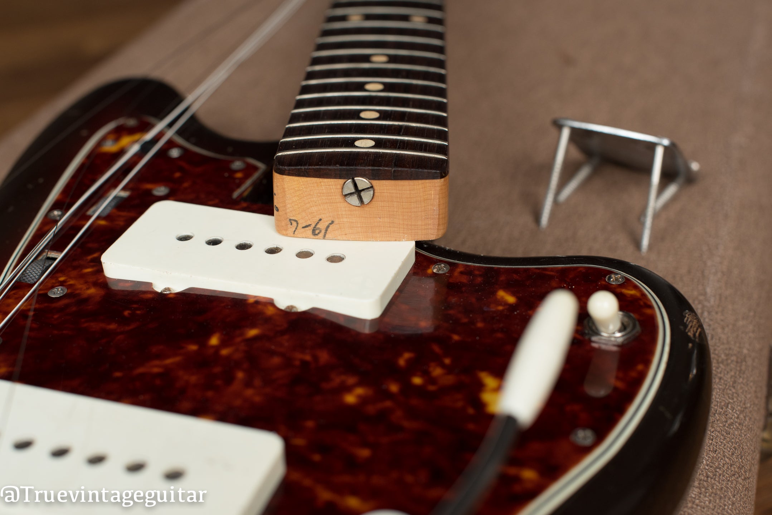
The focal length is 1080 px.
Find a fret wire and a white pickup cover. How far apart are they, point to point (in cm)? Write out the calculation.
Fret wire: at (361, 150), depth ≈ 35.9 cm
White pickup cover: at (255, 263), depth ≈ 35.0 cm
Offset across the image ≈ 5.1 cm
Depth offset = 35.9 - 35.0 = 0.9 cm
Straight-line distance = √(offset across the image² + depth offset²) = √(5.1² + 0.9²) = 5.2 cm
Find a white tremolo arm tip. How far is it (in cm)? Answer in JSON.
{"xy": [538, 358], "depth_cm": 26.4}
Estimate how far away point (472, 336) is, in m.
0.324
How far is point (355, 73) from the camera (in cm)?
41.9
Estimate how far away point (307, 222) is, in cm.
35.7
